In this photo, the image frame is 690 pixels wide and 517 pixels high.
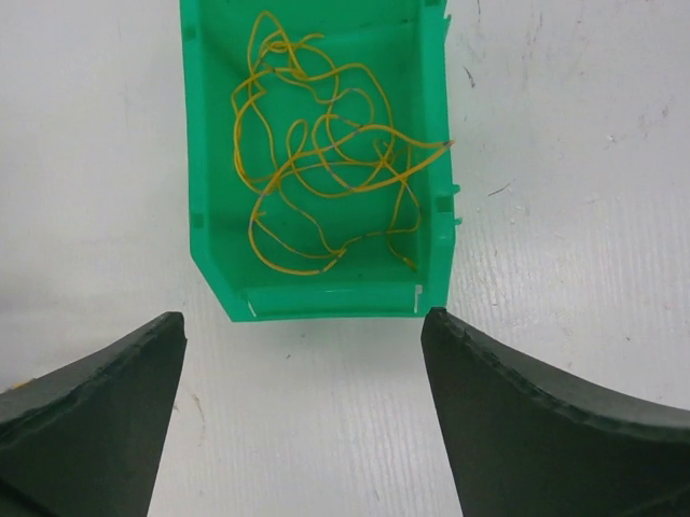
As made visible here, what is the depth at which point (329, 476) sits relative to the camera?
29.2 centimetres

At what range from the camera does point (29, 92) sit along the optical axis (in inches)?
12.09

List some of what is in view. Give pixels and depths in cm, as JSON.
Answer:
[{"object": "green bin", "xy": [325, 301], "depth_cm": 25.1}]

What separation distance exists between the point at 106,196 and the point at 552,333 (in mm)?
295

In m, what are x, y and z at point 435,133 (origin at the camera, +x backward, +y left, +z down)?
(-0.205, -0.038, -0.054)

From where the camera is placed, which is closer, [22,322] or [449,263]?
[449,263]

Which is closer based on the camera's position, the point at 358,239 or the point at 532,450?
the point at 532,450

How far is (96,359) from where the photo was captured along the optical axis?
9.8cm

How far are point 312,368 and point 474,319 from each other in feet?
0.34

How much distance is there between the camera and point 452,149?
281 millimetres

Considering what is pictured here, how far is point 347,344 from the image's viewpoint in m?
0.29

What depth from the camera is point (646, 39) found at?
27.0 centimetres

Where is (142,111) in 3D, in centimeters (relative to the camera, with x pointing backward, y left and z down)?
(-29.9, 13.5, -9.8)

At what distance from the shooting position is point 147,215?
30.1cm

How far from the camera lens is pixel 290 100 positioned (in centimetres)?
28.3

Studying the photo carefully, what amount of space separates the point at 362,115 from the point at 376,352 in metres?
0.14

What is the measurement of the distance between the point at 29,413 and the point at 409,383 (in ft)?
0.80

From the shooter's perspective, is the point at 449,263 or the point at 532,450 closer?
the point at 532,450
